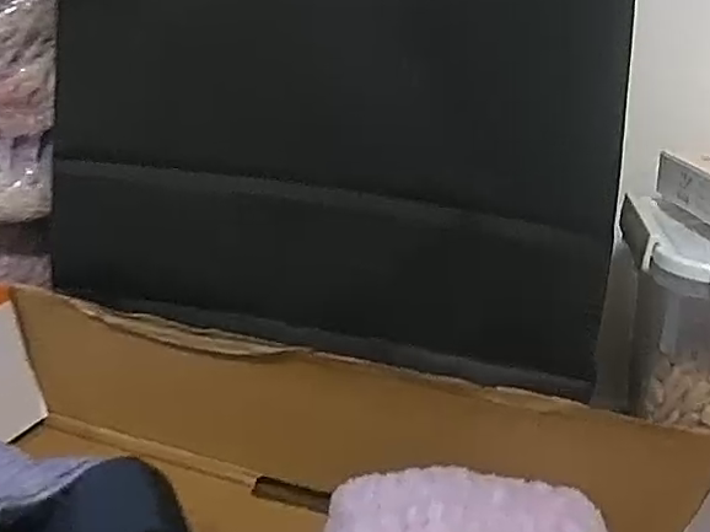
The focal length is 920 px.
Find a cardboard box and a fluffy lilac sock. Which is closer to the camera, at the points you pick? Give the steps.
Cardboard box: pixel (253, 426), depth ≈ 38.4 cm
Fluffy lilac sock: pixel (403, 521), depth ≈ 29.6 cm
Depths: 29.6 < 38.4
Closer to the camera: fluffy lilac sock
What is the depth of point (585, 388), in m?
0.35
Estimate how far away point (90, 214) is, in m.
0.42
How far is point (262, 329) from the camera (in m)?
0.40
